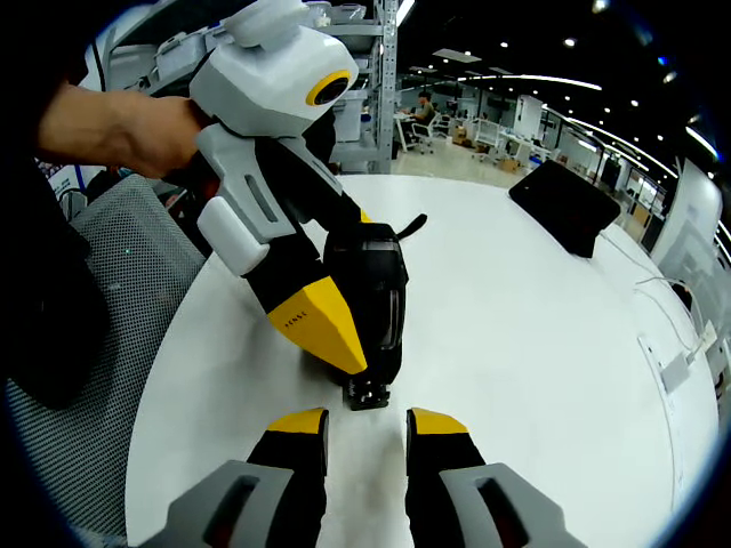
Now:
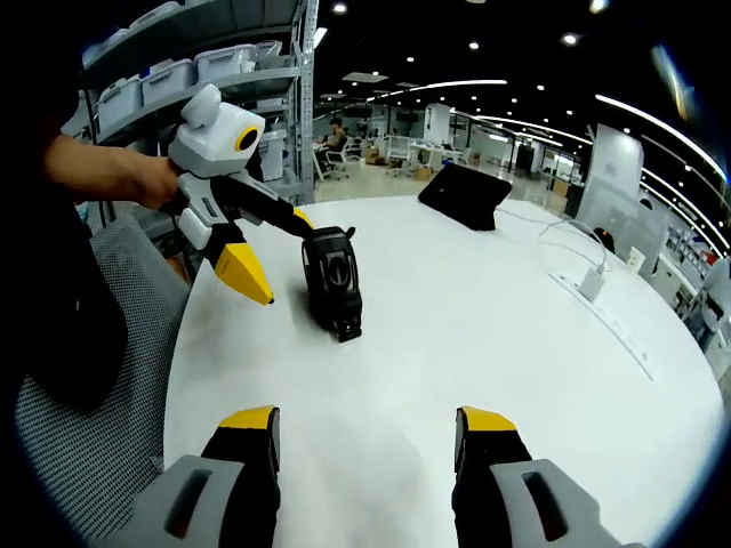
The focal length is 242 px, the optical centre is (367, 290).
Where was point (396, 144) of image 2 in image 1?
[486, 129]
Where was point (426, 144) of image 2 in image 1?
[516, 135]
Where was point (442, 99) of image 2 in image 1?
[535, 93]
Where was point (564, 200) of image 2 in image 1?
[643, 229]
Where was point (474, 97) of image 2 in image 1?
[567, 97]
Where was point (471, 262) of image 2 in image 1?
[564, 303]
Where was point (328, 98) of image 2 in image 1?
[418, 71]
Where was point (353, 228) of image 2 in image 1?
[424, 216]
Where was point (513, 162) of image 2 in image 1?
[598, 175]
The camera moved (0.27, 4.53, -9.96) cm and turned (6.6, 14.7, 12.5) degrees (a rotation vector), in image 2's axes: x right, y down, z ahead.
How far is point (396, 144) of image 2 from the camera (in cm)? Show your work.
Same point in image 1: (486, 129)
Lens distortion: too large to triangulate
Depth: about 403.7 cm
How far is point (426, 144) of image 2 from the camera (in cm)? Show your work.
Same point in image 1: (516, 135)
Lens distortion: too large to triangulate
Depth: about 412.7 cm
